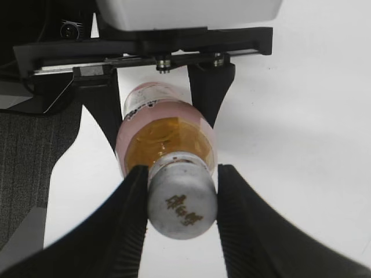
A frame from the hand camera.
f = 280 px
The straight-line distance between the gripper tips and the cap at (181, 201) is 0.4 inches.
